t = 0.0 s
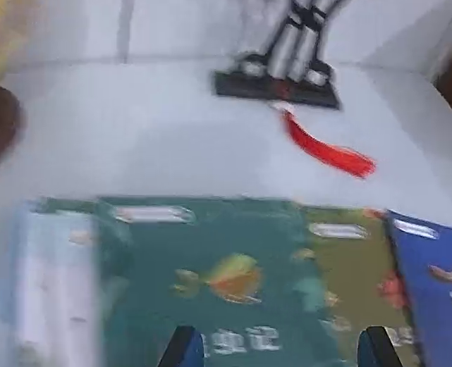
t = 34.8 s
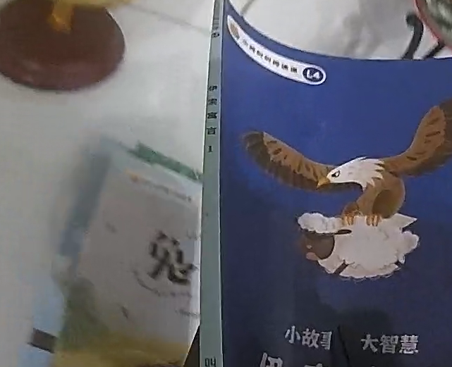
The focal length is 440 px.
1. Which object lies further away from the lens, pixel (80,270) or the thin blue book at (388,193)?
The more distant is pixel (80,270).
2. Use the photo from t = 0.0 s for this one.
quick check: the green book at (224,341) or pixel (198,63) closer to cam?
The green book at (224,341) is closest.
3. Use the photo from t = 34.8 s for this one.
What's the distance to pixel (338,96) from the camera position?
Depth: 15.9 cm.
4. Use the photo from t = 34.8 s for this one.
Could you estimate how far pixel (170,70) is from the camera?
The camera is 42.4 cm from pixel (170,70).
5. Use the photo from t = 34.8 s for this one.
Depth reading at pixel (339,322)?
Somewhere near 12.9 cm.
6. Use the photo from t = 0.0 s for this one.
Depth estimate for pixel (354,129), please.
Its depth is about 50.8 cm.
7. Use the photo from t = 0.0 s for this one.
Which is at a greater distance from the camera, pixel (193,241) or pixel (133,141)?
Pixel (133,141) sits farther back.
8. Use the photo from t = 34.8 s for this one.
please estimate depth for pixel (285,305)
Somewhere near 13.3 cm.
